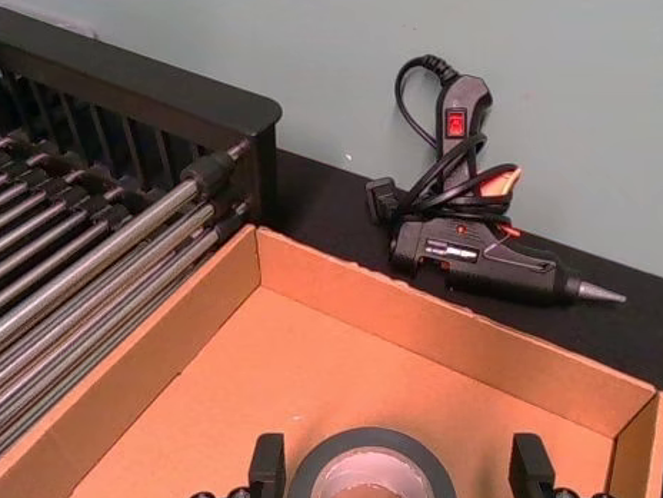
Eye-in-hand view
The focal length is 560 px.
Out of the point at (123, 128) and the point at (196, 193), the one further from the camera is the point at (123, 128).
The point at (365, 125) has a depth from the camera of 357 millimetres.
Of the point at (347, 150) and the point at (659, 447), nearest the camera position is the point at (659, 447).
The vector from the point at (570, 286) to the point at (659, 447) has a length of 105 millimetres.
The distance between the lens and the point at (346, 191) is 371 millimetres.
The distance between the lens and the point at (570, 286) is 281 millimetres.
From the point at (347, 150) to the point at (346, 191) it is 27 millimetres.
